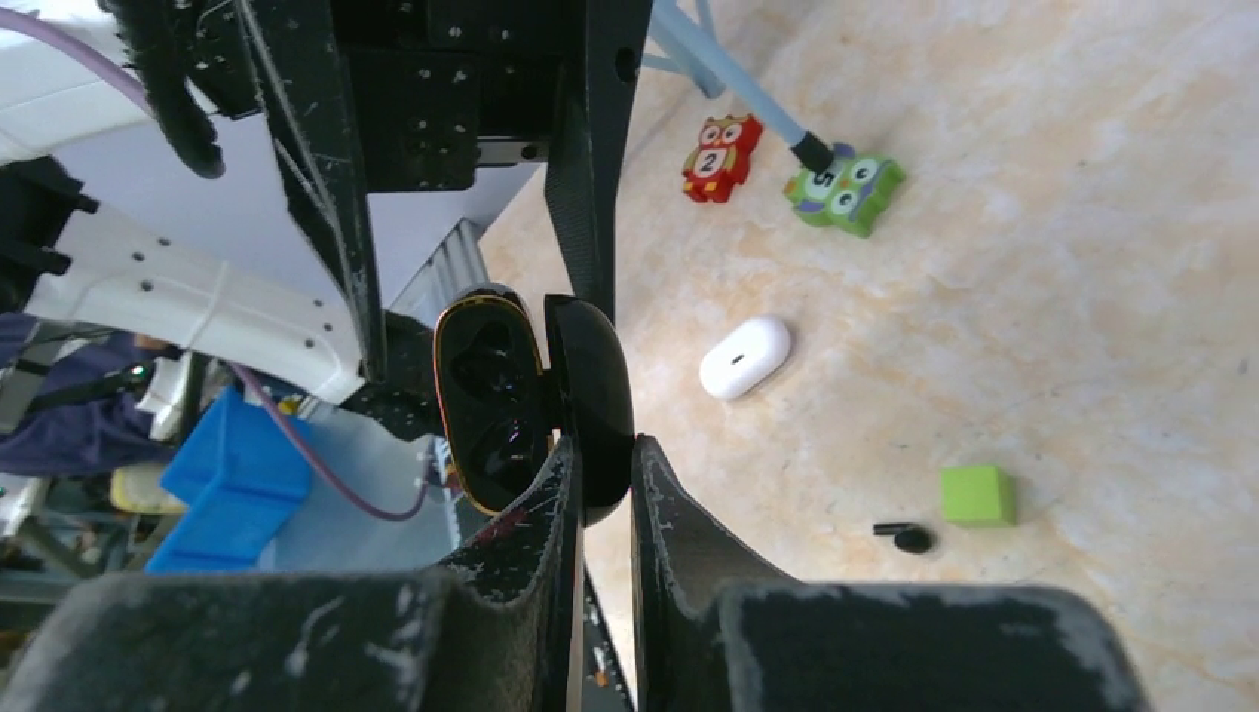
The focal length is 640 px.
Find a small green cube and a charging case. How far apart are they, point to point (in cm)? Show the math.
Small green cube: pixel (977, 488), depth ≈ 29.6 cm
Charging case: pixel (749, 355), depth ≈ 41.3 cm
Difference in the image plane ≈ 10.6 cm
Depth difference = 41.3 - 29.6 = 11.7 cm
Distance = √(difference in the image plane² + depth difference²) = √(10.6² + 11.7²) = 15.8 cm
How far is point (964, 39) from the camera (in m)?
0.413
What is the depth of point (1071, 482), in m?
0.293
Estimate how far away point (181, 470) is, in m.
0.853
